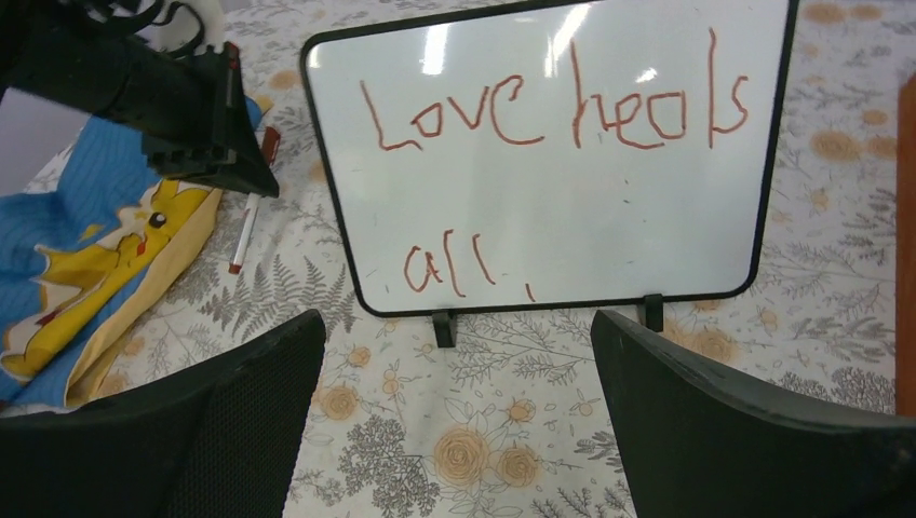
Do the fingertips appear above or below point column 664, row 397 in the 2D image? Above.
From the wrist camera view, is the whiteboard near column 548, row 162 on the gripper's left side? No
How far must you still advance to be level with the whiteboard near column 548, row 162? Roughly 17.1 centimetres.
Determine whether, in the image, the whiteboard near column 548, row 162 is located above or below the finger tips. Above.
